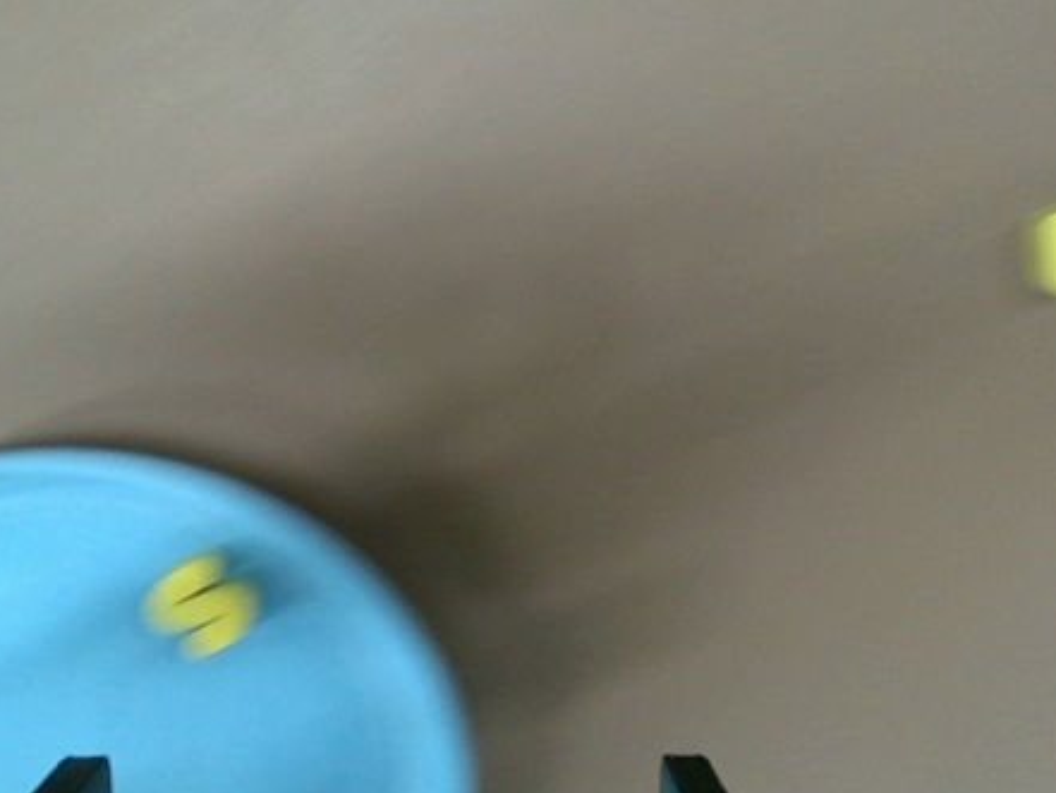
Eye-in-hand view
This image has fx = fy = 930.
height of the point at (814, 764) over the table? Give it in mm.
About 0 mm
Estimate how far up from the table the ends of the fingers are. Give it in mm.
About 92 mm
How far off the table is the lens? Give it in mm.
About 232 mm
